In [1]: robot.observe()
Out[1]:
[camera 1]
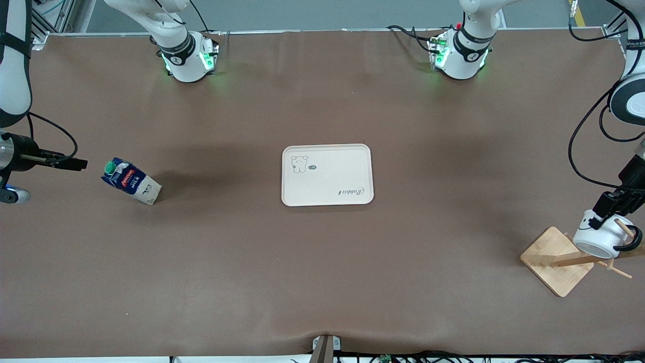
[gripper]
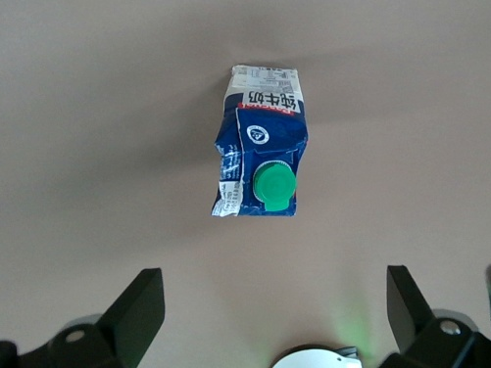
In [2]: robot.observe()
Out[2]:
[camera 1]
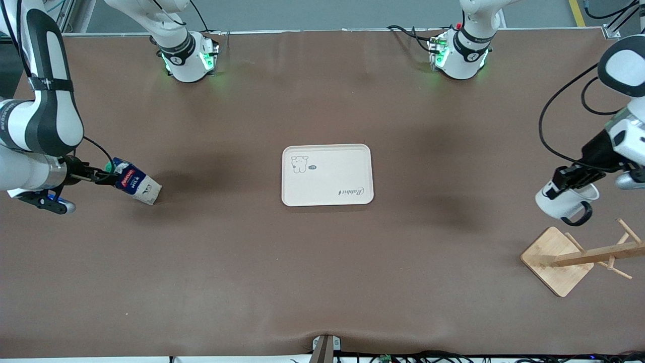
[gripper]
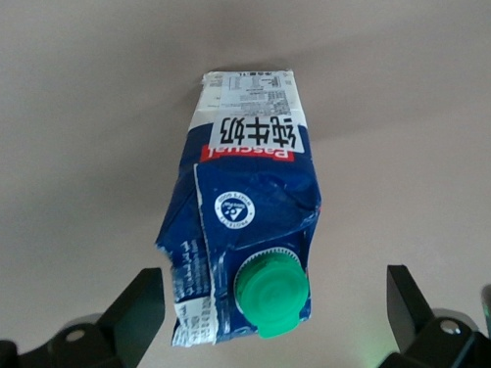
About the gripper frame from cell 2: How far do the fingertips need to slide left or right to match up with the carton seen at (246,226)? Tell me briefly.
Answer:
0.5 inches to the left.
